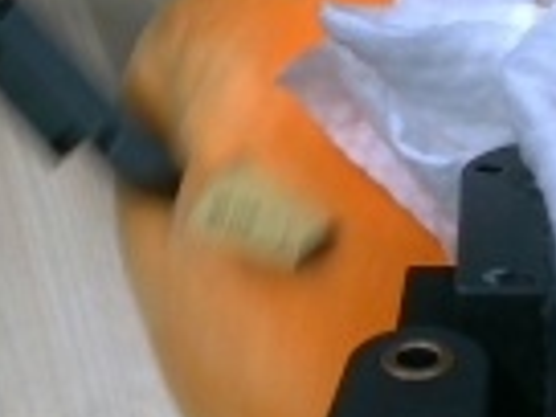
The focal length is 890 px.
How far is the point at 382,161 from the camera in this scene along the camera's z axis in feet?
0.366

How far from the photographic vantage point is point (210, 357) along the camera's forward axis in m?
0.123

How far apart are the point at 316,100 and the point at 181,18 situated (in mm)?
43

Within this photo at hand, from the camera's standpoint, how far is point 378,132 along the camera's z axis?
0.112m

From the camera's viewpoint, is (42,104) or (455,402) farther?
(42,104)

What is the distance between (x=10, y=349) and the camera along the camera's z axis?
0.820ft

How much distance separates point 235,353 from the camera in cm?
11.9

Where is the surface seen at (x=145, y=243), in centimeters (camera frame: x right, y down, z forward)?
(-2.0, 0.5, 14.7)

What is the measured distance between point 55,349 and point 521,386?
19.0 centimetres

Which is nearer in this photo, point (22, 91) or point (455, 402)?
point (455, 402)

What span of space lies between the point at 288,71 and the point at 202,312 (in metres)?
0.034

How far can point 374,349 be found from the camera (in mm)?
70

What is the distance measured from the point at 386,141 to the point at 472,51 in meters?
0.017

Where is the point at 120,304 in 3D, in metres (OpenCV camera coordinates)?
(-0.039, 0.025, 0.248)

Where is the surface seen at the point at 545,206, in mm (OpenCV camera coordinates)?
(27, 0, 86)

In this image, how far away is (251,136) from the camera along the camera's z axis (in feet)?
0.400

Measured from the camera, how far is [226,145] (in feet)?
0.405

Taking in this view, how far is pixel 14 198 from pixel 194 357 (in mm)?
165

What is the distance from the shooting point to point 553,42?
93 millimetres

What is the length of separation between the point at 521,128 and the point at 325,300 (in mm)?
34
